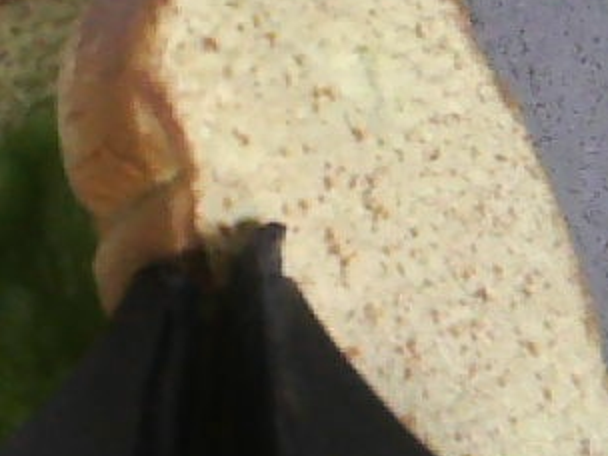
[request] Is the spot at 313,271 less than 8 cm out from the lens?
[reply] nope
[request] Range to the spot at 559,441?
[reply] The depth is 19.7 cm.
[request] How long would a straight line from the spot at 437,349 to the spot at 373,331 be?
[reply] They're about 1.9 cm apart.
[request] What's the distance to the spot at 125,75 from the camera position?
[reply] That's 12.3 cm.
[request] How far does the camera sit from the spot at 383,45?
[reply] 16.9 cm, roughly.
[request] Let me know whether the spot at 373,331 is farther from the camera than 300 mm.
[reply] nope
